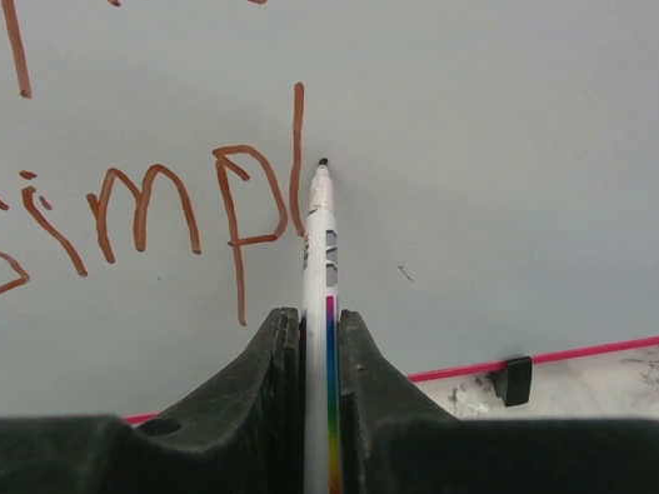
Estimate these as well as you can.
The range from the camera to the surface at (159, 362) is 0.250 m.
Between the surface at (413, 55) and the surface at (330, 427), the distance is 0.131 m.
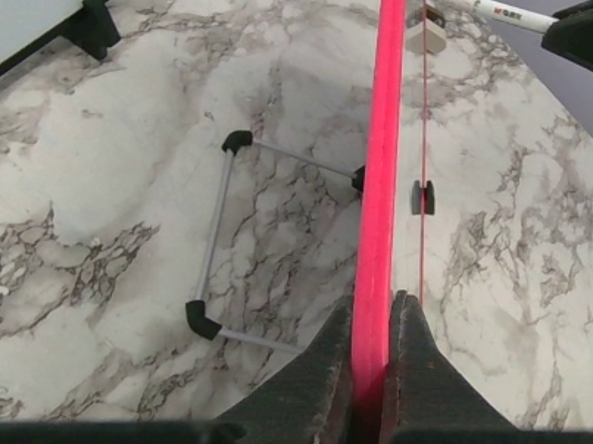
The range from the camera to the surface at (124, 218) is 0.392 m.
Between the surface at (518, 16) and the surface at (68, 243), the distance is 0.273 m.
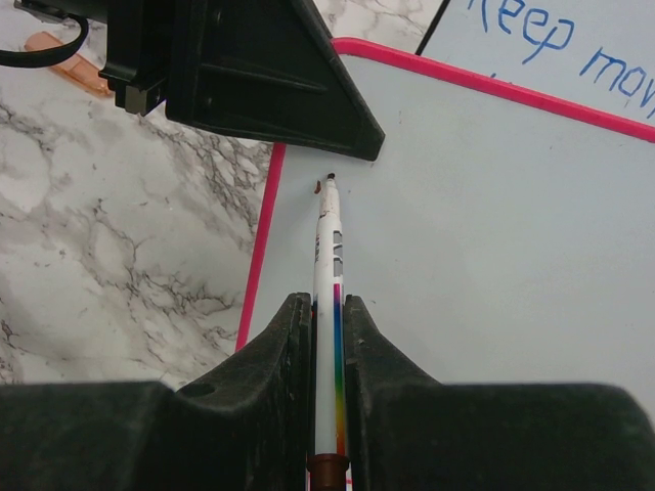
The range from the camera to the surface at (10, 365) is 0.337 m.
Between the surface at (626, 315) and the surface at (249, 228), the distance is 0.298 m.
